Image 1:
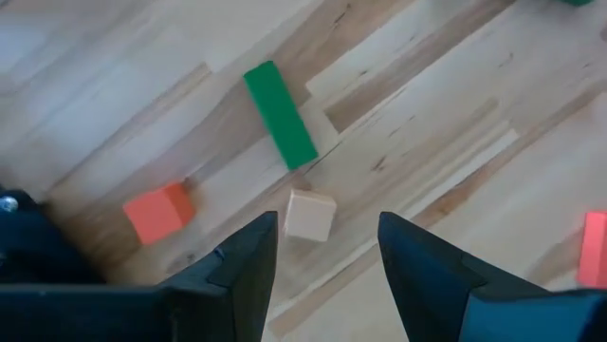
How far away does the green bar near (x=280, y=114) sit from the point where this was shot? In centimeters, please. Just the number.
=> 21.3
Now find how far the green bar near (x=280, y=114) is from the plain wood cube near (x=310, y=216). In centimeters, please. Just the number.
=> 7.5
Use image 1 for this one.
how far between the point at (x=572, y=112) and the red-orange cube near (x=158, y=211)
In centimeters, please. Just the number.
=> 31.8
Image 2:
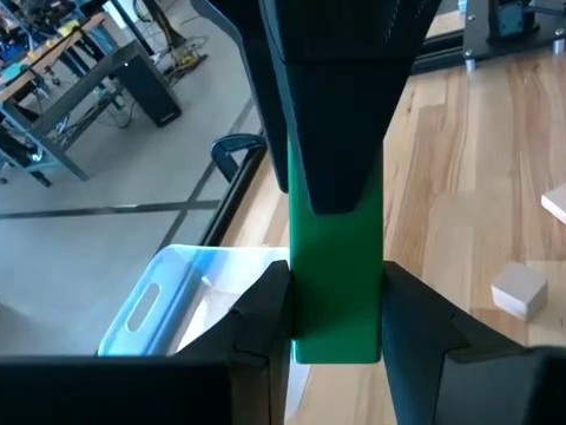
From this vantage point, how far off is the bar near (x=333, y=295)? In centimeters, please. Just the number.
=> 9.7
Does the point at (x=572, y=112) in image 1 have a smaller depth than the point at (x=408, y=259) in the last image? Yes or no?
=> Yes.
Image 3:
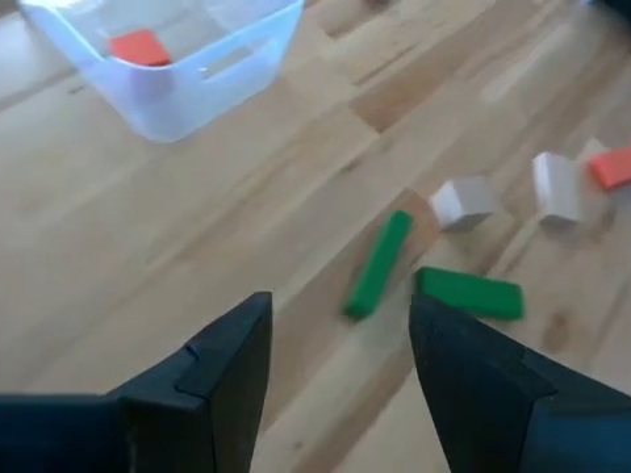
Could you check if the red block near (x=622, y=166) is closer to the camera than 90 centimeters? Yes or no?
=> Yes.
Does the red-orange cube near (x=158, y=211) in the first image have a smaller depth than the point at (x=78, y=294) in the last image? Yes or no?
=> Yes.
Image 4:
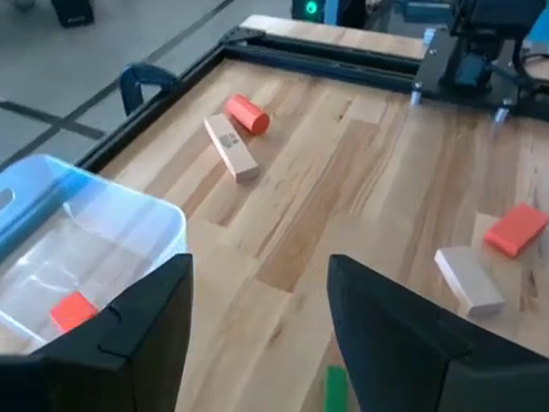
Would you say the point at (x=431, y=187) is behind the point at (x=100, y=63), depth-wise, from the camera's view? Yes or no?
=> No.
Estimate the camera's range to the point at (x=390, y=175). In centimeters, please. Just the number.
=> 49.7
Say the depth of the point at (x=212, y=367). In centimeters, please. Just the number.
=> 32.9
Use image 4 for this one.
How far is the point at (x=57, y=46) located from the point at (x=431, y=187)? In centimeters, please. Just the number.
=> 322.7
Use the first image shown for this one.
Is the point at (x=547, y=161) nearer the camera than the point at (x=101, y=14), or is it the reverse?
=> point at (x=101, y=14)
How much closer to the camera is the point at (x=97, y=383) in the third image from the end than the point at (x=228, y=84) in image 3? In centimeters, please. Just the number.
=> 25.0
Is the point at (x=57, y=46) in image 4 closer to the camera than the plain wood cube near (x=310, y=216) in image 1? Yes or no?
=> No.
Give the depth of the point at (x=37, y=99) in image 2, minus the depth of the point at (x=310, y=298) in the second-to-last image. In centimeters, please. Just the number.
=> 346.1
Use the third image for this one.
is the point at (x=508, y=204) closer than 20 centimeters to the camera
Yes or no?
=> No.
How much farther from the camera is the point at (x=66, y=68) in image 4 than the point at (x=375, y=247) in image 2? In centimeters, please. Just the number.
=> 256.5
